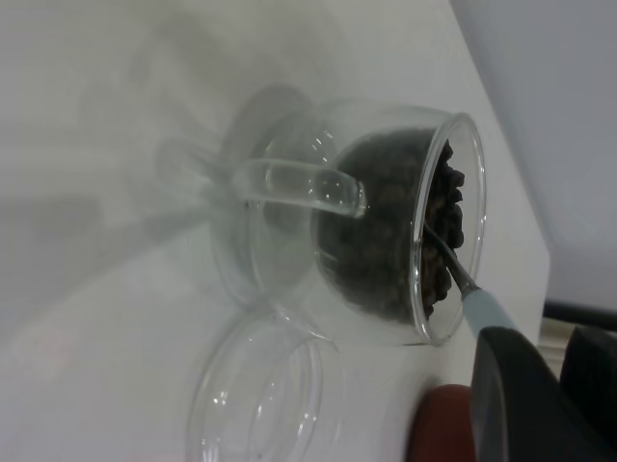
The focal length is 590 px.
- What distance separates the spot at (339,201) from the camera, in cm?
- It's 18.1cm away.
- Could you check which is nearer to the camera, the spot at (54,346) or the spot at (449,198)?
- The closer one is the spot at (54,346).
- How far does the spot at (41,313) lie from the point of view of this shot, in cm?
- That's 16.4cm.
